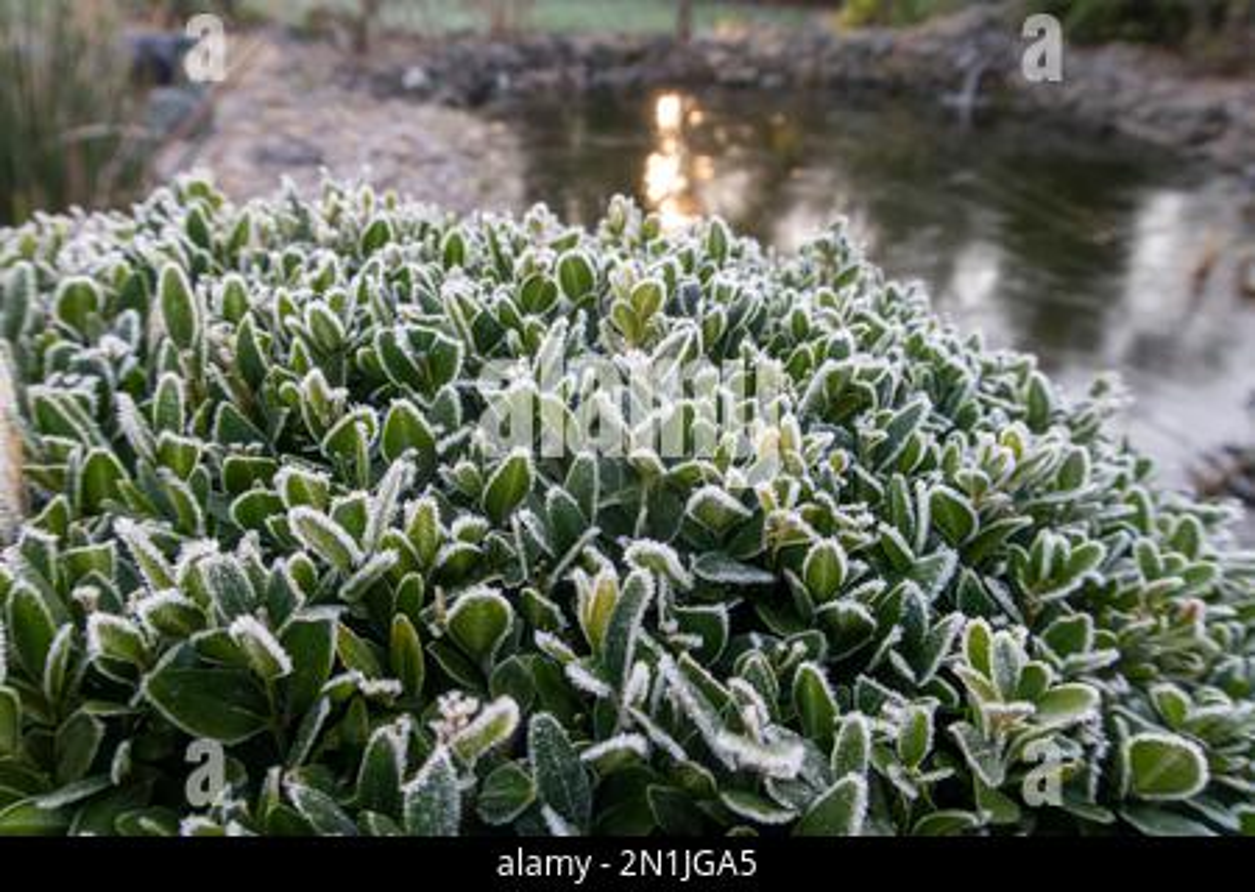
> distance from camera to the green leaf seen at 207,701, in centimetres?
Around 30.9 centimetres.
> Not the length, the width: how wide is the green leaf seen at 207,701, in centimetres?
Something like 1.4 centimetres.
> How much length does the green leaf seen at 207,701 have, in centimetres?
About 2.6 centimetres, I think.
